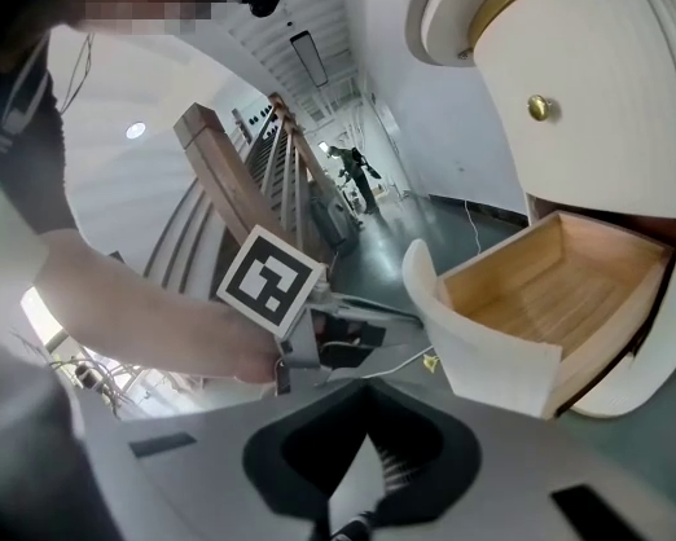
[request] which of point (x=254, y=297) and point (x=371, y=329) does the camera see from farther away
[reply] point (x=371, y=329)
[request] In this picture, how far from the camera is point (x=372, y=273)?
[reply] ~149.2 cm
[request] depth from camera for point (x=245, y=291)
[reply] ~14.7 cm
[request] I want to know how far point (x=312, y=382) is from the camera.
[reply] ~16.8 cm
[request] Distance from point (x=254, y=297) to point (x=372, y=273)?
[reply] ~138.6 cm
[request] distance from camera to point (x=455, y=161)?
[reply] ~134.7 cm
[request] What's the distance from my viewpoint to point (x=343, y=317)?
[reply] ~16.4 cm
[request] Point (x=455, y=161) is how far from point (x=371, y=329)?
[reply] ~179.9 cm
